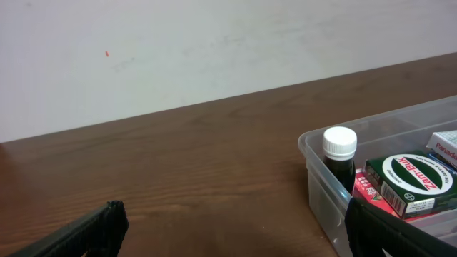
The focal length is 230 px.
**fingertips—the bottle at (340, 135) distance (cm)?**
I'd put it at 16.1 cm.

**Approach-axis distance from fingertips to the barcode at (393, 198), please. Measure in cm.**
Something like 9.9 cm.

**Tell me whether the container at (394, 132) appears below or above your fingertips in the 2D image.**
In the 2D image, the container at (394, 132) is above the fingertips.

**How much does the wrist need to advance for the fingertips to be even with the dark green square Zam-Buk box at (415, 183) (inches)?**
4.1 in along the approach axis.

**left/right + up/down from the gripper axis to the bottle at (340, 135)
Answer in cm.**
Go 10.3 cm right and 2.9 cm down.

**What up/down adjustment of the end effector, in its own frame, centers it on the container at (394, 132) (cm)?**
Go 5.2 cm down.

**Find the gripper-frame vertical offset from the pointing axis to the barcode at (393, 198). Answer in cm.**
Shift 8.6 cm down.

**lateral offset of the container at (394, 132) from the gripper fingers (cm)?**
It comes to 19.7 cm right.

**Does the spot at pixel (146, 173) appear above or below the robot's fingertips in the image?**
The spot at pixel (146, 173) appears above the robot's fingertips in the image.

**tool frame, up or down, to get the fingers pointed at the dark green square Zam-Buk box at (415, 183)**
Move down.

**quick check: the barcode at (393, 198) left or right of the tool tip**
Easy: right.

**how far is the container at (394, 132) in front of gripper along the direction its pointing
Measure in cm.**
The container at (394, 132) is 17.5 cm ahead.

